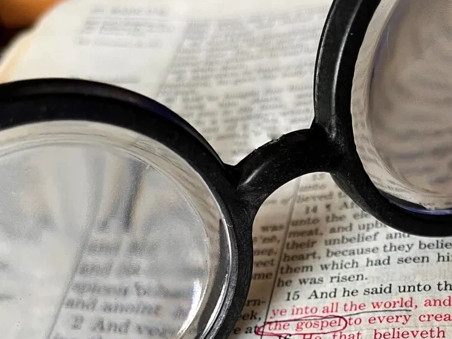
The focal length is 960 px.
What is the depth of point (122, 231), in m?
0.160
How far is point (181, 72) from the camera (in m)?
0.241
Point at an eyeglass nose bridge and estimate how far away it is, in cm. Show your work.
Position in the image: (285, 163)
Opposite edges: (237, 187), (334, 140)
Size in the image = √((334 - 237)² + (187 - 140)²) = 108 px
True size ≈ 1.8 cm
Distance = focal length · true size / size in the image = 960 · 1.8 / 108 = 16.0 cm
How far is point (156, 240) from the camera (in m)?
0.162
